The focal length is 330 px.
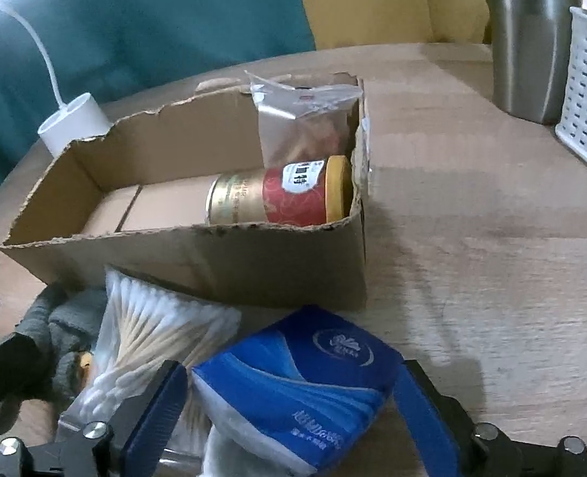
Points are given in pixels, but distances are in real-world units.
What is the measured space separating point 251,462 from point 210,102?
0.682 ft

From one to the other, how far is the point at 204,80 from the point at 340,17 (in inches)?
8.49

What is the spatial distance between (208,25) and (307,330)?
451 millimetres

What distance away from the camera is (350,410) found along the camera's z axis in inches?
3.88

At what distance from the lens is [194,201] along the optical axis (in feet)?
0.80

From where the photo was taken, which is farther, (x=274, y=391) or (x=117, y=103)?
(x=117, y=103)

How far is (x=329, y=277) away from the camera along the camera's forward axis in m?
0.14

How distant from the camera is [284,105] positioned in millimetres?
172

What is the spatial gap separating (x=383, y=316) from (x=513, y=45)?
0.24 metres

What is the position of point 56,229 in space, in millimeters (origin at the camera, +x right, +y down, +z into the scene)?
(-204, -13, 235)

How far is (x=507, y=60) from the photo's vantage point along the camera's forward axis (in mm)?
203

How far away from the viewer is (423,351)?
0.454ft

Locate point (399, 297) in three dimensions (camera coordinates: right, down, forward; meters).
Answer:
(0.053, 0.029, 0.159)

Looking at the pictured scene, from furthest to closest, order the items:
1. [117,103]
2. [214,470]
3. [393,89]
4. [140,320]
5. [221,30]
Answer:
1. [117,103]
2. [221,30]
3. [393,89]
4. [140,320]
5. [214,470]

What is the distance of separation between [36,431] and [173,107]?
251 millimetres

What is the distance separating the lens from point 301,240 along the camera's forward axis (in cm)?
11.6

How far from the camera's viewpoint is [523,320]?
5.20 inches

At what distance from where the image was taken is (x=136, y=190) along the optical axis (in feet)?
0.89

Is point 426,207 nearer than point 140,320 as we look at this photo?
No

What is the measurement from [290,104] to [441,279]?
0.12m

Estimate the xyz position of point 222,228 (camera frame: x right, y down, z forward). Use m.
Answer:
(-0.025, -0.004, 0.117)

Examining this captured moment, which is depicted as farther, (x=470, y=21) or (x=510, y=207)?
(x=470, y=21)

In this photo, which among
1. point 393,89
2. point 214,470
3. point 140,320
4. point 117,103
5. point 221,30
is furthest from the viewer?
point 117,103
